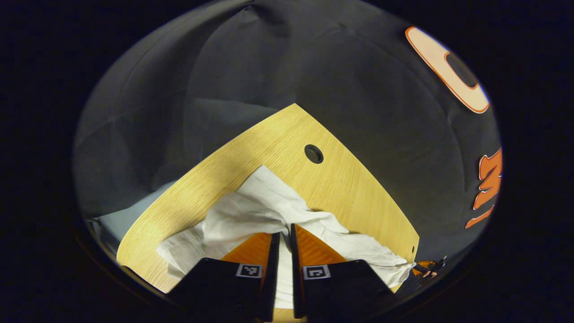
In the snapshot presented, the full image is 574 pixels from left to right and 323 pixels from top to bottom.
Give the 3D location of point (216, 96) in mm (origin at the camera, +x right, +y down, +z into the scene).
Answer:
(-196, -214, 324)

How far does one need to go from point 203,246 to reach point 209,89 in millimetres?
396

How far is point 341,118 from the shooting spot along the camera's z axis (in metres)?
0.378

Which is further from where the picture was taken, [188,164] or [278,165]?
[188,164]

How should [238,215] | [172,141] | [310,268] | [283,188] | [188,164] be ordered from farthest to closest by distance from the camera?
[188,164] > [172,141] > [283,188] > [238,215] > [310,268]

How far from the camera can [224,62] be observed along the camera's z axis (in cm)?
23.8

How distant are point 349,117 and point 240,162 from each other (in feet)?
1.044

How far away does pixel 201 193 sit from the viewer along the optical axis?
0.188 m

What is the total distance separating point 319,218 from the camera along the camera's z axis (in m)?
0.238

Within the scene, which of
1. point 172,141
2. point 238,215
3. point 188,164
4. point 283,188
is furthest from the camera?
point 188,164

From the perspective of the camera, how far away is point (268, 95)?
1.267 ft

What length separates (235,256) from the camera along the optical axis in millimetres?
75

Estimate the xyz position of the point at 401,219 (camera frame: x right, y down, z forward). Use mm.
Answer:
(526, 287, 453)

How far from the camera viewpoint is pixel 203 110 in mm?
345

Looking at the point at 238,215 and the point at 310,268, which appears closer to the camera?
the point at 310,268

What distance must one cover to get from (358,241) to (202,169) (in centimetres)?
35.2

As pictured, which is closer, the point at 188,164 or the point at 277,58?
the point at 277,58

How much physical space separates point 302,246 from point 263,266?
4.1 cm

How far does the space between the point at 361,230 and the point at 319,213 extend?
0.561ft

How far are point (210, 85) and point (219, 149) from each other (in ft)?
0.721

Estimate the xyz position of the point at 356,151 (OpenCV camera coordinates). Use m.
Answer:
(0.236, -0.048, 0.442)

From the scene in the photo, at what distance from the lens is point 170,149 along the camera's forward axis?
0.389 metres

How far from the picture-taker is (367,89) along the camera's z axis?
0.860ft
